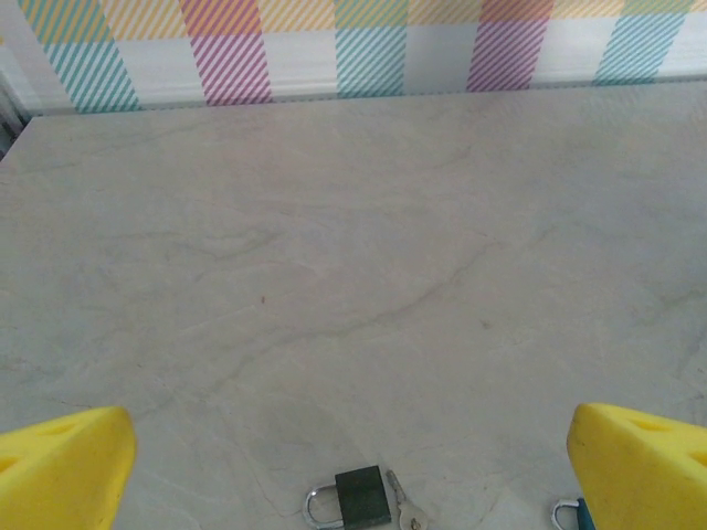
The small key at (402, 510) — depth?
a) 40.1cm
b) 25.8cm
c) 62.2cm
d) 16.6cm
b
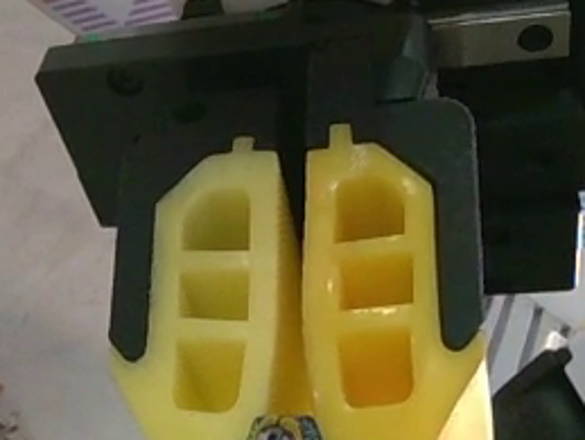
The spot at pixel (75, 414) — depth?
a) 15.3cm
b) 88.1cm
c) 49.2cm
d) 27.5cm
c
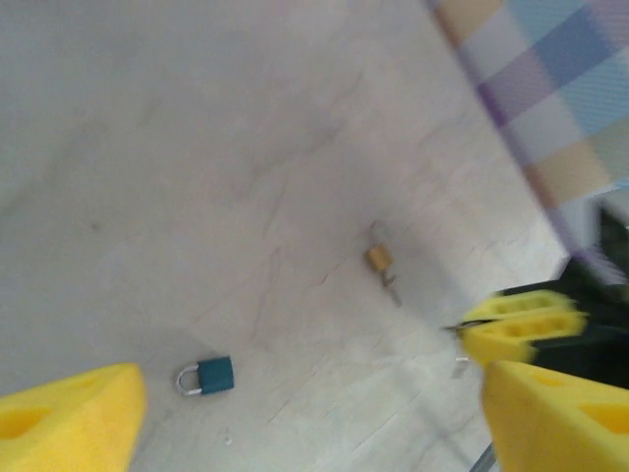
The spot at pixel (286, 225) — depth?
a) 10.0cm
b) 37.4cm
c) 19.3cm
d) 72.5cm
b
